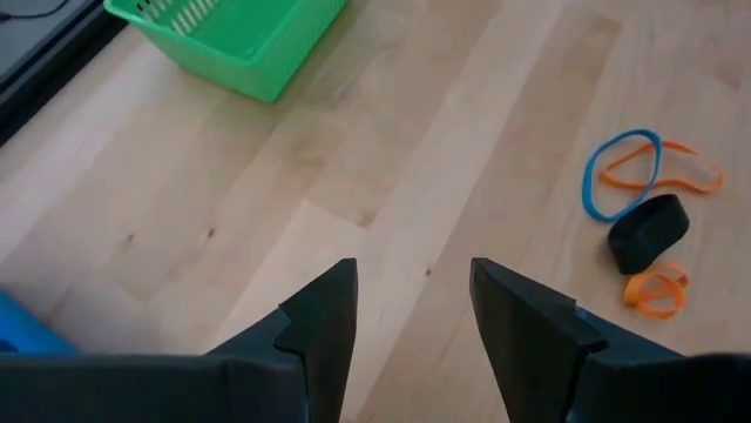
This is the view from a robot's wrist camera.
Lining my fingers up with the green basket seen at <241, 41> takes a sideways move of 4.6 in to the left.
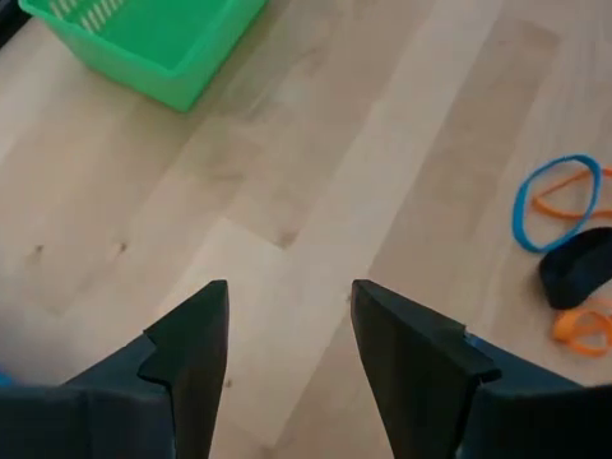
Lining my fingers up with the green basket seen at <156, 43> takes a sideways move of 3.2 in to the left.
